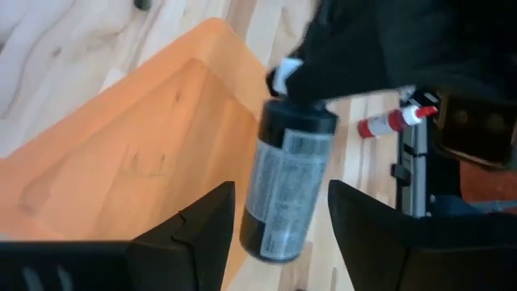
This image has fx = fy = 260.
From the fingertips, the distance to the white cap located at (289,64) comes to 2.1 in.
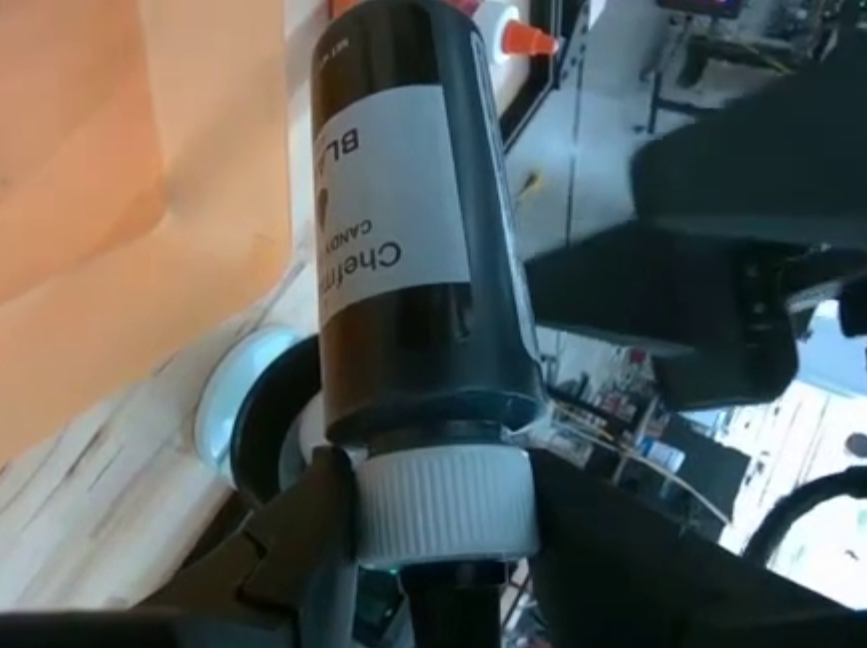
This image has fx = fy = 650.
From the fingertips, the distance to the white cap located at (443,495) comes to 0.8 in.
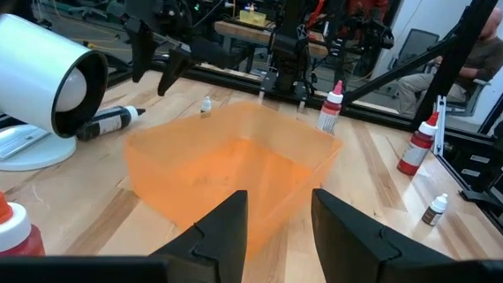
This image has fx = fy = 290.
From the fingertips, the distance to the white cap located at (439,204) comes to 15.1 in.
